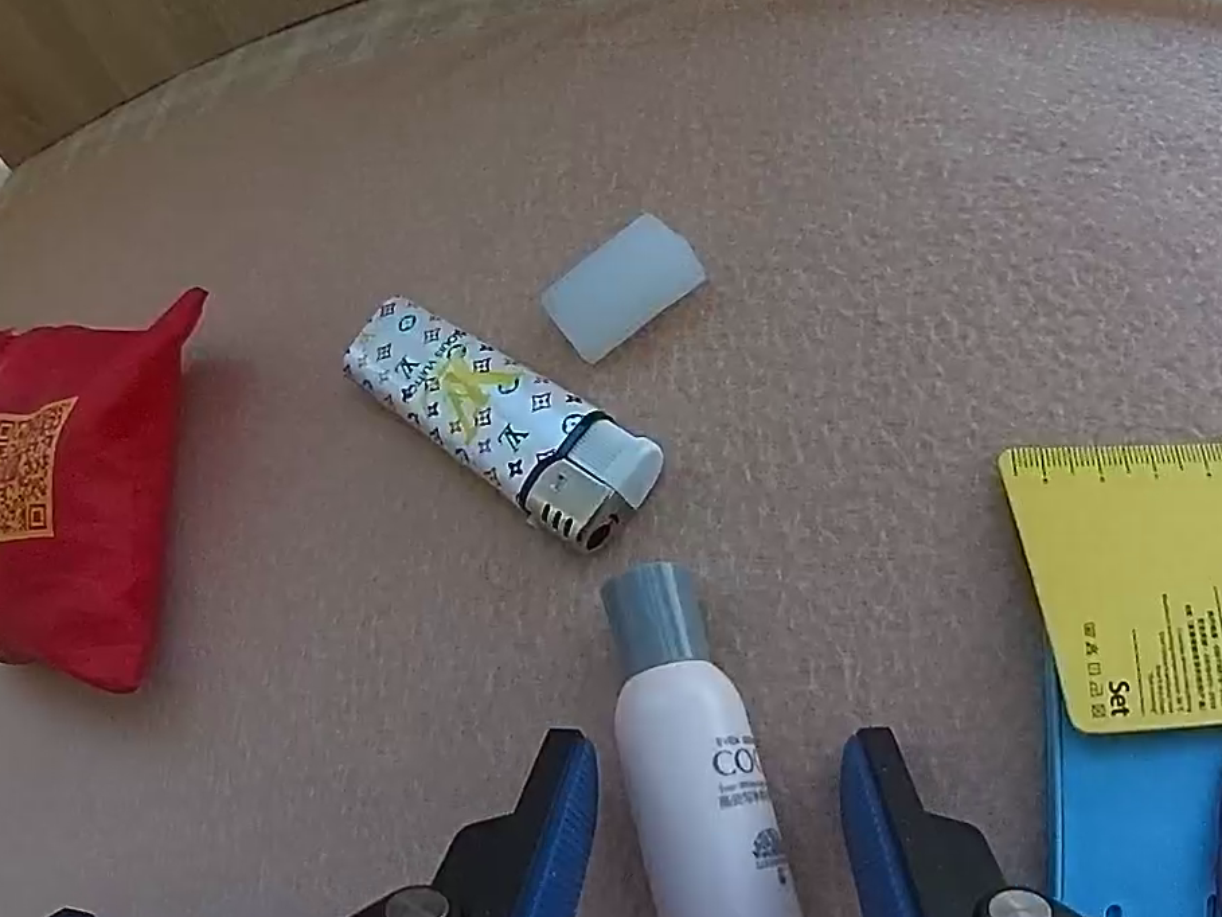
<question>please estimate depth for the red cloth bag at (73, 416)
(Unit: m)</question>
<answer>Roughly 0.152 m.</answer>
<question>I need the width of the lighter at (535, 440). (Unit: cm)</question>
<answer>Roughly 2.1 cm.</answer>
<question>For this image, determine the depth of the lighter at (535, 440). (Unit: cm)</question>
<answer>Roughly 14.7 cm.</answer>
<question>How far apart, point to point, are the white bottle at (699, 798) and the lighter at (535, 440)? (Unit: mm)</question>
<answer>Roughly 71 mm.</answer>
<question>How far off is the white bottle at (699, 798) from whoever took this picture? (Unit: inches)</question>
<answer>Roughly 4.4 in.</answer>
